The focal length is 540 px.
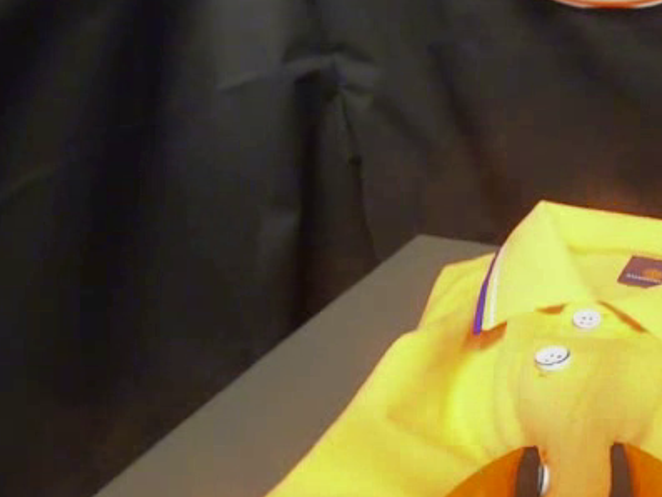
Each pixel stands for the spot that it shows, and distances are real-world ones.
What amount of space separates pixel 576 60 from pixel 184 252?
0.596 m

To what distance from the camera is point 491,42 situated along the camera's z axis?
647 millimetres

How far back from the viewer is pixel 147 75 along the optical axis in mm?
650

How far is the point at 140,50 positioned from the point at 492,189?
562 mm

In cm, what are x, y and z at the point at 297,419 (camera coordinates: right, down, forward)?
(-2.5, 10.2, 27.8)

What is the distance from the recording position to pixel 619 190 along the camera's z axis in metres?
0.622

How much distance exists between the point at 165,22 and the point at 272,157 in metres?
0.278

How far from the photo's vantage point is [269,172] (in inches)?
30.63

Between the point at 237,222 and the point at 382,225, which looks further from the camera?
the point at 382,225

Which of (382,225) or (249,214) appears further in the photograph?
(382,225)

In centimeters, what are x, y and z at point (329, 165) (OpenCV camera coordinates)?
(-0.7, -14.4, 83.6)

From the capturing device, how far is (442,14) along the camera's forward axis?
26.56 inches

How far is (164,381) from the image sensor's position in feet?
2.483

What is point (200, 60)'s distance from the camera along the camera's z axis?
0.685 meters

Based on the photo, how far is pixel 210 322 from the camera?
0.782m

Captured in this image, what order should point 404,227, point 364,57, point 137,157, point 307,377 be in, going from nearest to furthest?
point 307,377, point 137,157, point 364,57, point 404,227

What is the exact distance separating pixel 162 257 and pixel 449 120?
46.8 cm

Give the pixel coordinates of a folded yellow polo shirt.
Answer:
(561, 402)
